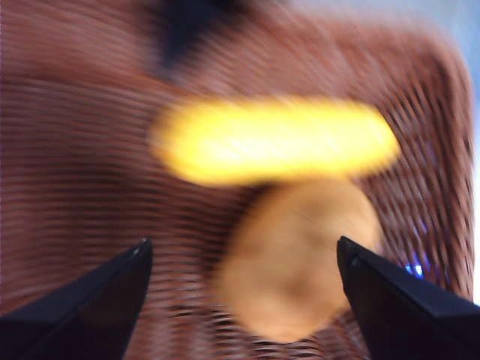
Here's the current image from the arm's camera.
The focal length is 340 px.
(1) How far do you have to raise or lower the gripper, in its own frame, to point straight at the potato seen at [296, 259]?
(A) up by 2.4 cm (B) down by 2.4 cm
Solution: B
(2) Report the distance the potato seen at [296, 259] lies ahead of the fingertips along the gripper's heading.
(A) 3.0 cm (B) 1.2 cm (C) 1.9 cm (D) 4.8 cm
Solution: A
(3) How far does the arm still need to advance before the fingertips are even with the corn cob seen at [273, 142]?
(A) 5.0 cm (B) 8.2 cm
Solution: A
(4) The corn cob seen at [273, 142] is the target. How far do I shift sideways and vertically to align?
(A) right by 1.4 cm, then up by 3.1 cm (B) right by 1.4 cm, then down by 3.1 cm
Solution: A
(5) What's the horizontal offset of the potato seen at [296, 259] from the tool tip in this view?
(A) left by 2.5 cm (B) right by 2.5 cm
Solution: B
